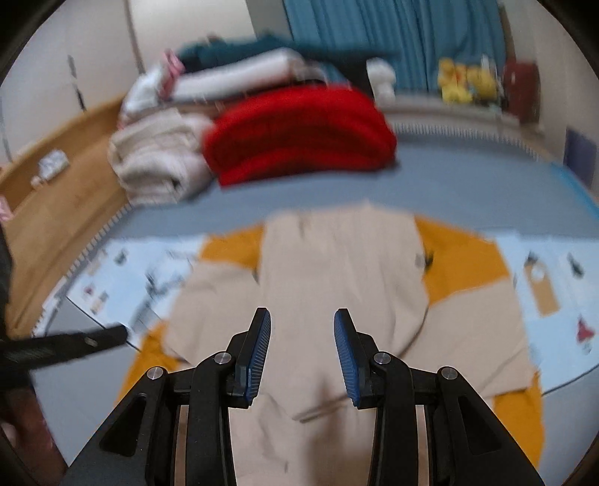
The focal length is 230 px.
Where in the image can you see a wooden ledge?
(55,195)

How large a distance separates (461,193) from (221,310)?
58.6 cm

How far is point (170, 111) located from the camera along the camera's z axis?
60.7 cm

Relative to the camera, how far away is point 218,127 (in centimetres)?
56.6

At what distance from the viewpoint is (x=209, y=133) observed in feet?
2.115

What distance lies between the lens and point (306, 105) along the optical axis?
476 mm

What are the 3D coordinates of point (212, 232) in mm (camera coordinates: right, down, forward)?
(-220, -52, 548)

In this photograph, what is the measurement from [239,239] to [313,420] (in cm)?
36.3

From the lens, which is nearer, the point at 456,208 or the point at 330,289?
the point at 330,289

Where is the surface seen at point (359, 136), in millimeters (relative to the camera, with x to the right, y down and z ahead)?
(148, -294, 511)

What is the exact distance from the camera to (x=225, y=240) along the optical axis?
45.4 cm

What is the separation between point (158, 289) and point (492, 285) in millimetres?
631

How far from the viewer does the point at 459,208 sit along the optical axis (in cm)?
41.8

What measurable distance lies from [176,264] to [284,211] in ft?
0.940

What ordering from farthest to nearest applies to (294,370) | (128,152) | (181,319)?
(128,152)
(181,319)
(294,370)

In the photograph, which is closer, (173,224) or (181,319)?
(181,319)

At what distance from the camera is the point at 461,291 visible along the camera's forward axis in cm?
27.5

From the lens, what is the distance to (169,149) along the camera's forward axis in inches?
26.10
